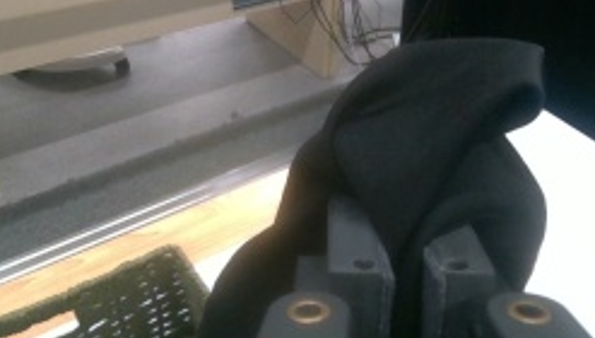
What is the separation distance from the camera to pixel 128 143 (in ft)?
5.56

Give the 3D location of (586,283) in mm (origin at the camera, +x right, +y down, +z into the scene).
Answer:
(315, 124, 539)

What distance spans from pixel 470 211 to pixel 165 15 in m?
1.57

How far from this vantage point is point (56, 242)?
1.38 m

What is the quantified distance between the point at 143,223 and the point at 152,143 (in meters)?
0.35

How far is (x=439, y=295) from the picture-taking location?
7.7 centimetres

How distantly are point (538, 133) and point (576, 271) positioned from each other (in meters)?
0.26

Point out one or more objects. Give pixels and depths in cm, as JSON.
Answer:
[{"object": "cloth", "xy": [439, 150], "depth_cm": 9.1}]

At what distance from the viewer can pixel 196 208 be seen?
0.65m

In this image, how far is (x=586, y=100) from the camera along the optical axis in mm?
1369

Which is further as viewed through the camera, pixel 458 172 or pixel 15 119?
pixel 15 119

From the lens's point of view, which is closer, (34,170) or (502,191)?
(502,191)

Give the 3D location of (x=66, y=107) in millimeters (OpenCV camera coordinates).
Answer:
(-777, -205, 1839)

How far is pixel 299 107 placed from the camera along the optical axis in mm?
1876

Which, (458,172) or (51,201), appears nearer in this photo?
(458,172)

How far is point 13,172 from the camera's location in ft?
5.20

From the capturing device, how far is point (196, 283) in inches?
15.51
